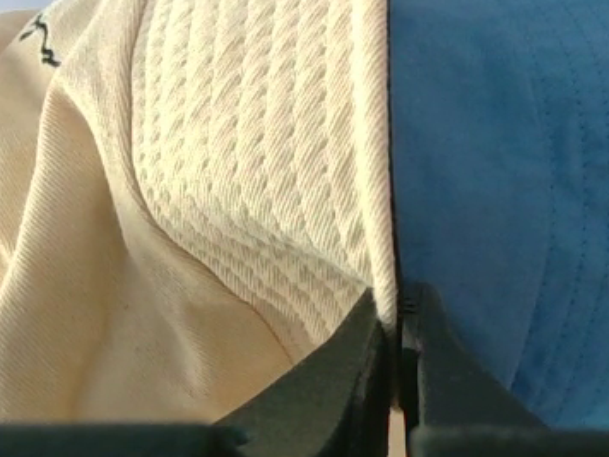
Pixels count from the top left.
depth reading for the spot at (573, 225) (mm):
167
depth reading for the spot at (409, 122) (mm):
154
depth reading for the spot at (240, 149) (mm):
148
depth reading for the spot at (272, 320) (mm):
166
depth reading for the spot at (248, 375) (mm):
174
